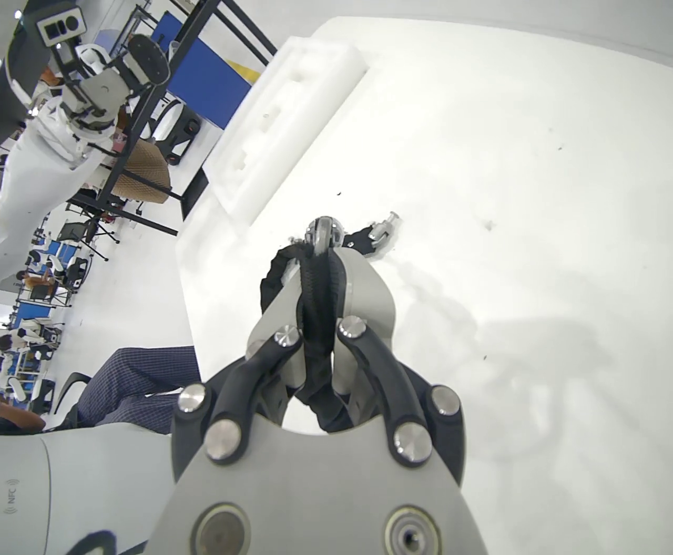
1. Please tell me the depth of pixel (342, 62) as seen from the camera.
About 33.0 cm
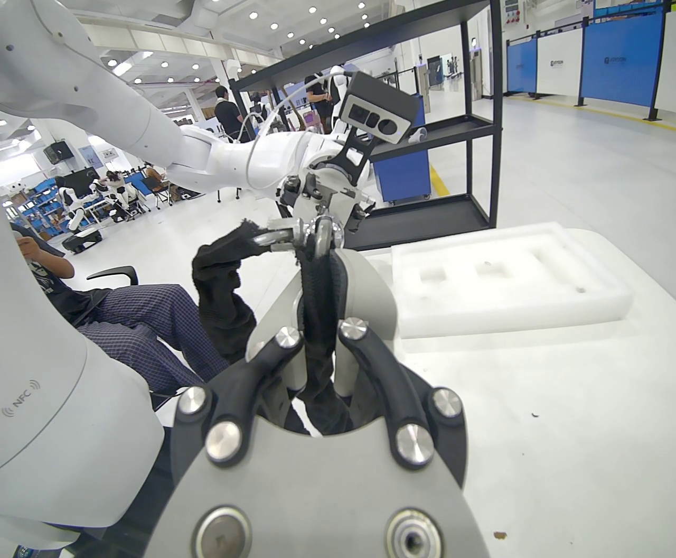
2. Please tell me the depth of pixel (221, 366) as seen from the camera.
About 103.1 cm
